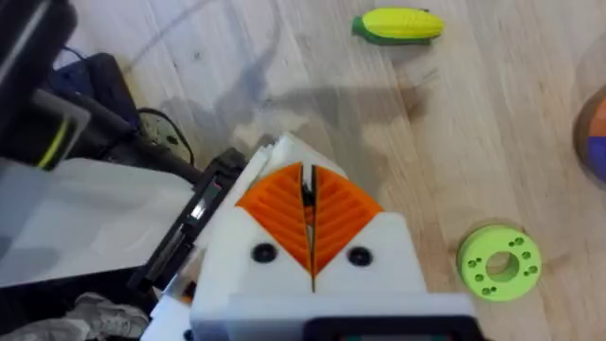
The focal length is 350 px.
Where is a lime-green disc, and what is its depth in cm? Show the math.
Pixel: (502, 287)
Edges: (457, 262), (541, 262)
Size in the image = 541 - 457 = 84 px
True size ≈ 9.1 cm
Distance from the camera = focal length × true size / size in the image = 350 × 9.1 / 84 = 37.9 cm
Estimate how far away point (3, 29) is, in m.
0.085
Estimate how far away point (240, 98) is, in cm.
38.7
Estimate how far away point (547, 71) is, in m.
0.373
